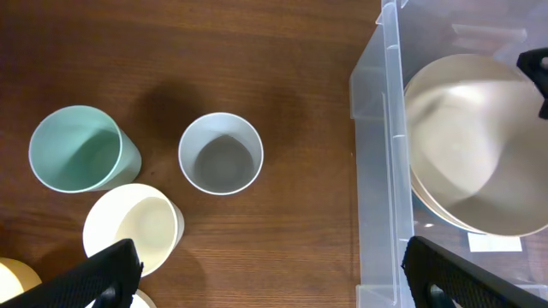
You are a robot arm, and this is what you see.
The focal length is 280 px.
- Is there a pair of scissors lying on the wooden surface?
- No, there are no scissors to be seen on the wooden surface.
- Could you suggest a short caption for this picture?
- Pastel cups stand on a dark wooden surface beside a clear plastic bin holding pale, round dishware.
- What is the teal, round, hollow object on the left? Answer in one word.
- Cup
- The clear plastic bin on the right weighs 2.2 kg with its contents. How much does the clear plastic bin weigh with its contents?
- The clear plastic bin weighs 2.2 kg with its contents.
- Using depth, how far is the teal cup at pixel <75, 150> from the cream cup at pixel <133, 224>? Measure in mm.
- 99 millimeters
